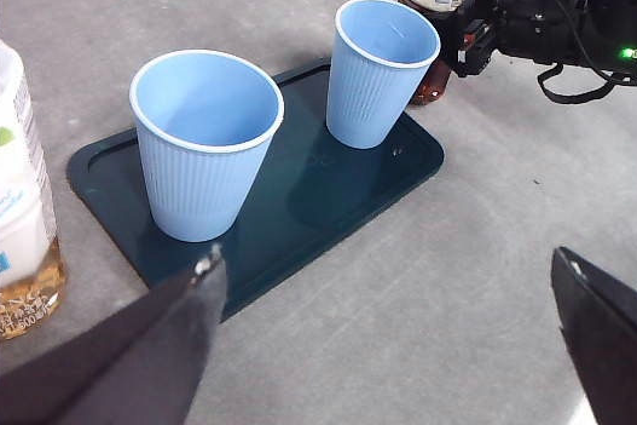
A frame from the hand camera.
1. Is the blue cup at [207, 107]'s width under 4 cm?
No
